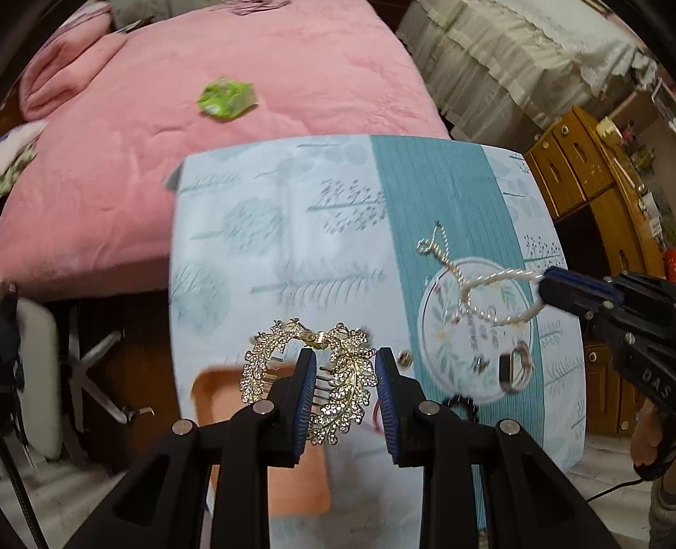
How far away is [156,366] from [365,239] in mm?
967

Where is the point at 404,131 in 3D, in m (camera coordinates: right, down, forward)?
(0.159, -0.350, 0.577)

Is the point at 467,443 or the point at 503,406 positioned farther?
the point at 503,406

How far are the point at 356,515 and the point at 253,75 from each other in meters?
0.996

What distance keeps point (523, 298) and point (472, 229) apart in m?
0.136

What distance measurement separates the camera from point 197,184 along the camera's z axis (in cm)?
34.5

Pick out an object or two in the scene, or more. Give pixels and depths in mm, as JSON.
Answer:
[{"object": "table", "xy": [254, 237], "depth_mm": 330}, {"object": "round white plate", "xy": [435, 342], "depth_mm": 314}, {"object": "orange tray", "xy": [299, 485], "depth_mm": 243}, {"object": "gold leaf-shaped hair comb", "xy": [343, 386], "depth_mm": 121}, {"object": "green wrapper", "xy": [226, 97], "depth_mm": 498}, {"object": "pink bed", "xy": [211, 137], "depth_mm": 518}]

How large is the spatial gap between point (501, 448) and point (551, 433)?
0.451m

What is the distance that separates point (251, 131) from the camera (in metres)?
0.530

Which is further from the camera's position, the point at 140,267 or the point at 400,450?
the point at 140,267

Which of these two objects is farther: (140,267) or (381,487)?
(140,267)

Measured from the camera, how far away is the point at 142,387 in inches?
31.29

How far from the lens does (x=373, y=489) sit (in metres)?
0.251

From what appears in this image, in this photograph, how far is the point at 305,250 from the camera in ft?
1.086

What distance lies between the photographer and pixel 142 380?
2.631 feet

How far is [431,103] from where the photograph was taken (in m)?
0.647

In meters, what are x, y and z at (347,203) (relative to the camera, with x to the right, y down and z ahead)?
(0.013, -0.096, 0.357)

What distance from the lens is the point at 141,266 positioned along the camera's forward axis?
1.680 ft
